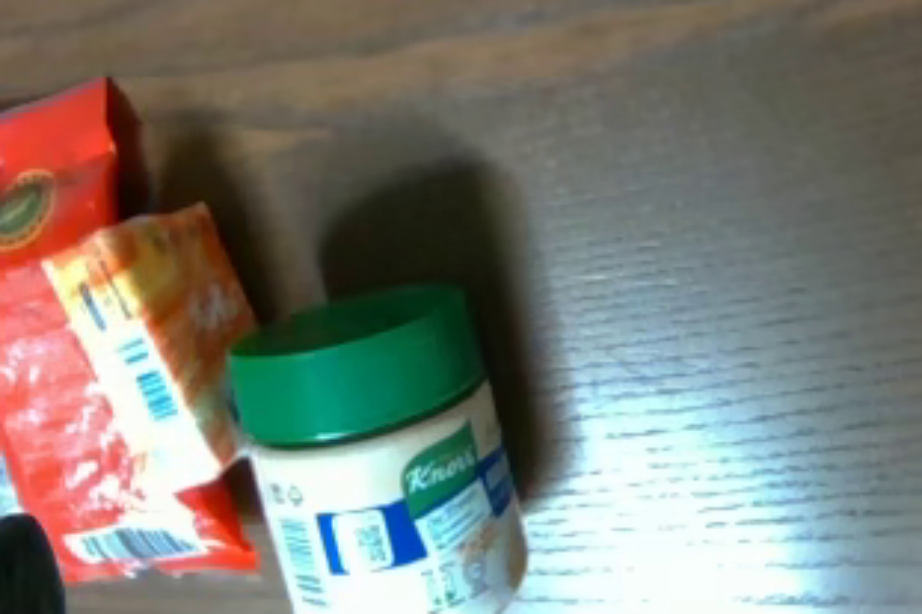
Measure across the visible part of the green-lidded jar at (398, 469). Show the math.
True span ≈ 6.2 cm
Opposite edges: (264, 505), (500, 443)
Apparent span = √((500 - 264)² + (505 - 443)²) = 244 px
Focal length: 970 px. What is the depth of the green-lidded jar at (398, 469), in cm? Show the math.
Distance from the camera = focal length · true span / apparent span = 970 · 6.2 / 244 = 24.6 cm
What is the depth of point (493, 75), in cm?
27.0
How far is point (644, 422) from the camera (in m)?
0.28
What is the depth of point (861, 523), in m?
0.27
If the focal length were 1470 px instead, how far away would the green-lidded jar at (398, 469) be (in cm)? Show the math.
Distance from the camera = focal length · true span / apparent span = 1470 · 6.2 / 244 = 37.4 cm
